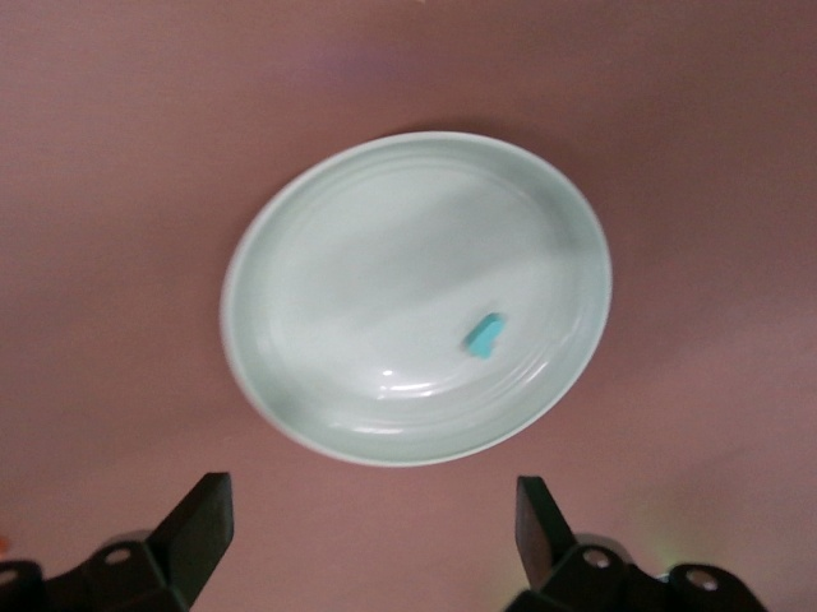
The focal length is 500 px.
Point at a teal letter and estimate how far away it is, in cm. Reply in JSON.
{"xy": [484, 335], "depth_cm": 28.1}
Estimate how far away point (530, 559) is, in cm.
13.2
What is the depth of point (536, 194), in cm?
23.7
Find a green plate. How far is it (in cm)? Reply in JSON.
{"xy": [370, 255], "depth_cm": 25.2}
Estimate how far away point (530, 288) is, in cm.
27.3
